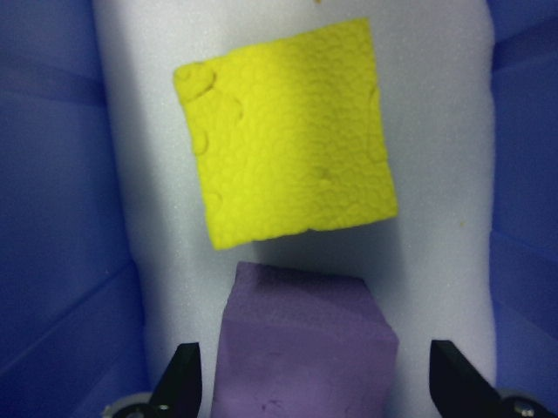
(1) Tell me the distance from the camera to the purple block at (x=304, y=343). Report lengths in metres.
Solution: Roughly 0.136 m from the viewpoint.
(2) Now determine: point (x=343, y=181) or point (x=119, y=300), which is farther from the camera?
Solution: I think point (x=119, y=300).
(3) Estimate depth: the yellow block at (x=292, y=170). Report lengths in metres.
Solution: The camera is 0.121 m from the yellow block at (x=292, y=170).
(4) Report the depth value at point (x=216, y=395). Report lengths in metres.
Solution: 0.140 m or so.
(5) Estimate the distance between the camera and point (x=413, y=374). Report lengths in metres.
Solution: 0.197 m or so.
